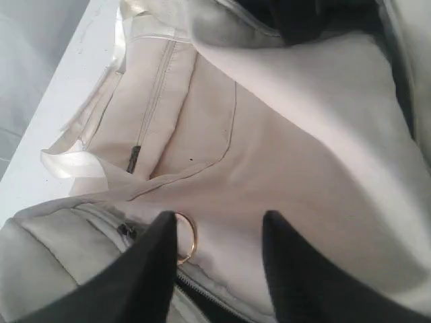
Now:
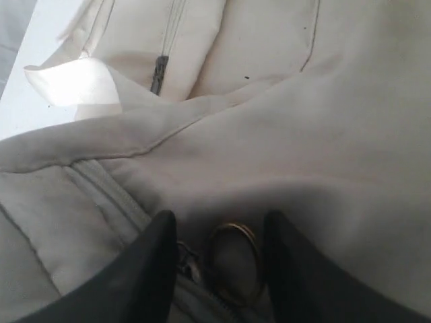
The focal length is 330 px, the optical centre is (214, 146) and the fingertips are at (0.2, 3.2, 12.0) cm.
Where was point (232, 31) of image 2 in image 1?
[181, 128]
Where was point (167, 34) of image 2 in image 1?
[141, 131]
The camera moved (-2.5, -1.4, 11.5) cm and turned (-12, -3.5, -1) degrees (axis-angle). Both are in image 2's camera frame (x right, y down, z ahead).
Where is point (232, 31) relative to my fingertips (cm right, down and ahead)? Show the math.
Match in image 1: (181, 128)
Lens distortion: small
Corrected for the turn = (181, 128) rotated by (12, 3.5, 1) degrees = (201, 57)
Parallax in x = 201 - 232 = -31 px
Pixels from centre = 201 - 214 = -13 px
Depth = (focal length * move right - pixels from centre * move ahead) / parallax = (330 * (-2.5) - (-13) * 11.5) / (-31) = (-825 - (-149.5)) / (-31) = -675.5 / (-31) = 21.8 cm
Right of the camera = (x - centre x) * depth / focal length = (232 - 214) * 21.8 / 330 = 1.2 cm
Down from the camera = (y - centre y) * depth / focal length = (31 - 146) * 21.8 / 330 = -7.6 cm
From the fingertips = (right, down, depth) - fingertips = (1.2, -7.6, 21.8) - (0.2, 3.2, 12.0) = (1.0, -10.8, 9.8) cm
Is that point where the fingertips would close? no
